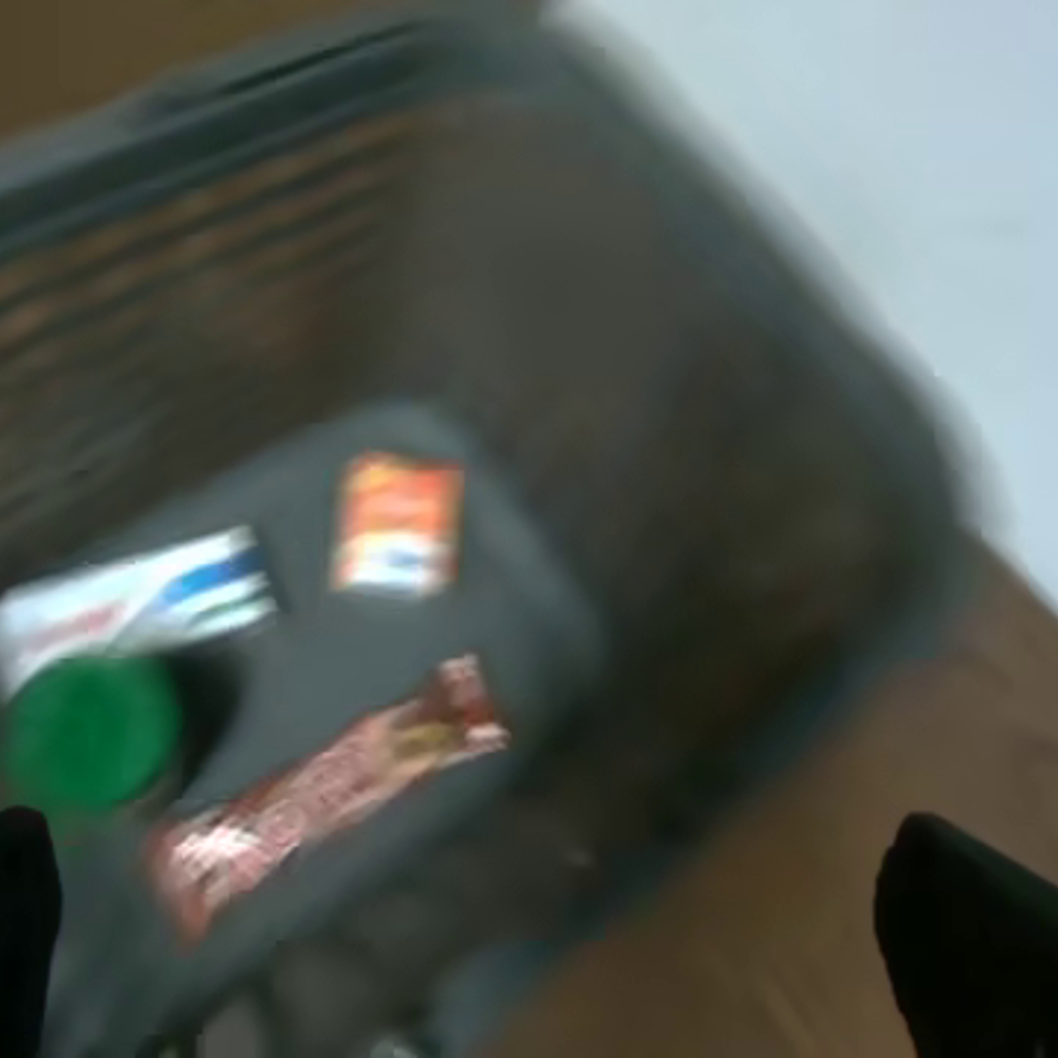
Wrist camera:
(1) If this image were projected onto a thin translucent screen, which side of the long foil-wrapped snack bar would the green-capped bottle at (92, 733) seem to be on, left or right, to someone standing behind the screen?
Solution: right
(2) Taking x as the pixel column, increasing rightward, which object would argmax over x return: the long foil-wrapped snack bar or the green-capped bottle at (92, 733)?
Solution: the long foil-wrapped snack bar
